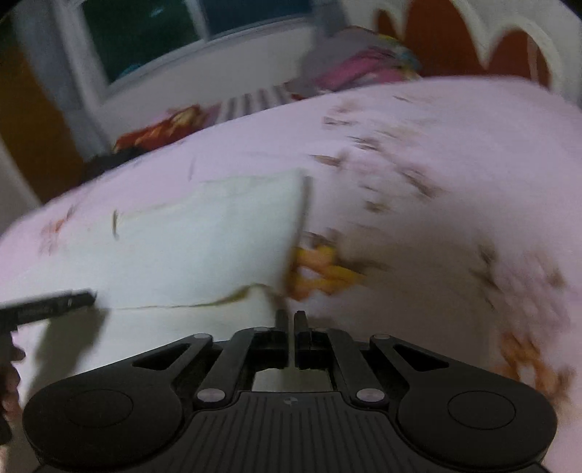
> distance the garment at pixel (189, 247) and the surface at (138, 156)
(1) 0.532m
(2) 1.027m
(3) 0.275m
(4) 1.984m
2
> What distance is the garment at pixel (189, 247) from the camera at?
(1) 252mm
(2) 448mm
1
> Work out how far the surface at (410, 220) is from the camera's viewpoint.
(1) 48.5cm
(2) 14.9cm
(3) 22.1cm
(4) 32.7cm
3
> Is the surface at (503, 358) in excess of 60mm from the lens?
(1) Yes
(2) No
1
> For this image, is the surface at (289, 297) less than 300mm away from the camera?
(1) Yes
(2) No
1
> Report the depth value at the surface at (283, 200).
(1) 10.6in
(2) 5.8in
1
